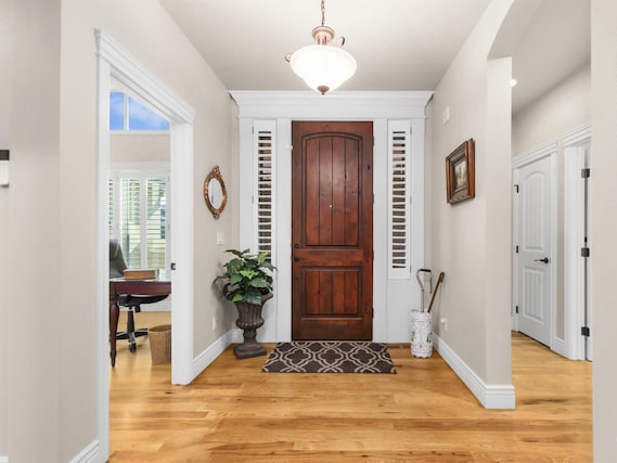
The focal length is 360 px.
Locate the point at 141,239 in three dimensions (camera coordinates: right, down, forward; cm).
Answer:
(-258, 12, 562)

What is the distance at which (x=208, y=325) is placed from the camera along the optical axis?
332cm

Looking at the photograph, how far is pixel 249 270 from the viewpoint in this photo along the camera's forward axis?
3448mm

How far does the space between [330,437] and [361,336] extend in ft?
6.35

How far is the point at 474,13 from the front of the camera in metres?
2.47

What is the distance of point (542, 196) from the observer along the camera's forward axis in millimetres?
3768

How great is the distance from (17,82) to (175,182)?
133 cm

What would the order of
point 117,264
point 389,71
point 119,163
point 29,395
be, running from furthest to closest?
point 119,163
point 117,264
point 389,71
point 29,395

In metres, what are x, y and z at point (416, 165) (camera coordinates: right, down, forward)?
(1.22, -0.74, 3.94)

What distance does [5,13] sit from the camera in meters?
1.69

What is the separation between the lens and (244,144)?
4.02m

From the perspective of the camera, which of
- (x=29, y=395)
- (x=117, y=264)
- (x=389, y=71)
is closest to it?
(x=29, y=395)

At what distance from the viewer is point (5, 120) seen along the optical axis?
171cm

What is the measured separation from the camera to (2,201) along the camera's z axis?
172 centimetres

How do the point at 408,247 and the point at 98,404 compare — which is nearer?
the point at 98,404

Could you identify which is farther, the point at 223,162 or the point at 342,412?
the point at 223,162

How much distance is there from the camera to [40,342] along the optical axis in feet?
5.26

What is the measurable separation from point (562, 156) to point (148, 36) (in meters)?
3.75

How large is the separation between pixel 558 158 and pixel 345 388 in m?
3.06

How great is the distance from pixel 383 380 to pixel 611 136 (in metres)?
2.34

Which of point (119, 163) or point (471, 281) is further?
point (119, 163)

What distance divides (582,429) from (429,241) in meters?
2.11

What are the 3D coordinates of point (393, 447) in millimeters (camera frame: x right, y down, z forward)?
(474, 1204, 1969)
